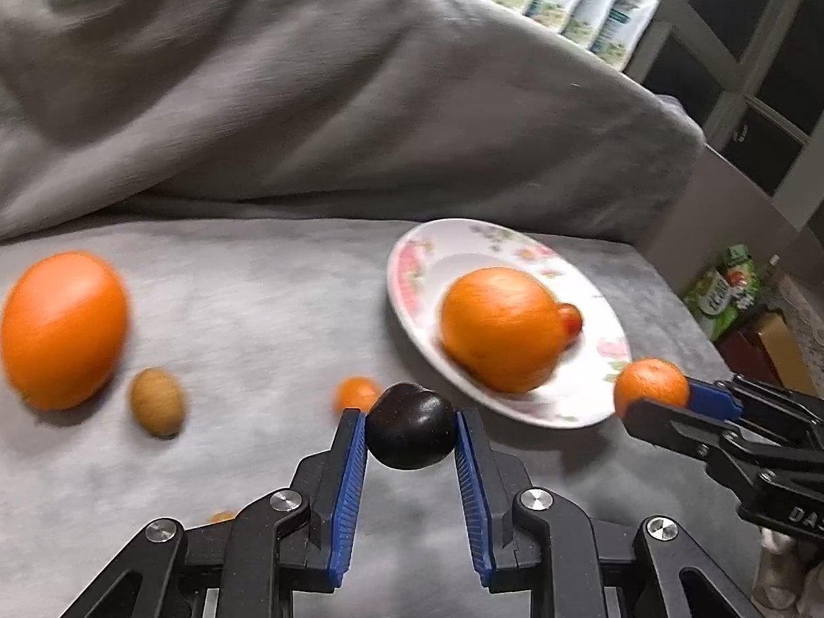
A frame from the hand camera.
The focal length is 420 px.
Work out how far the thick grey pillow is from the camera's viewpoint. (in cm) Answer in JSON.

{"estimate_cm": 21.2}

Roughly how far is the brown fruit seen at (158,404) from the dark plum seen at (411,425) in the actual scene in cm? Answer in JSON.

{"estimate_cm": 11.4}

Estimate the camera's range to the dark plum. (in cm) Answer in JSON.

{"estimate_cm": 11.1}

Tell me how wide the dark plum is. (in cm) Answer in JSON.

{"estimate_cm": 2.6}

